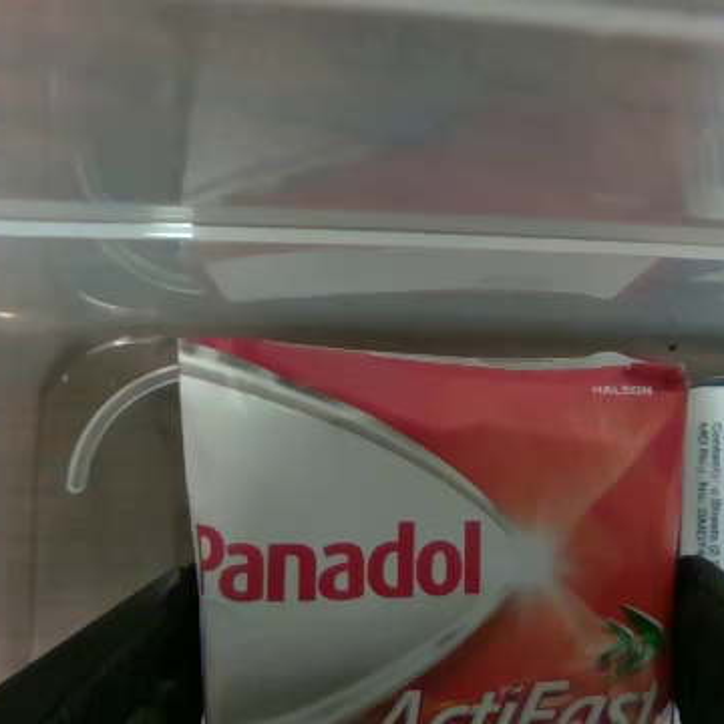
What's the left-right separation from the fingertips to the red-and-white Panadol box at 435,493? [centimetres] Right: 0.2 cm
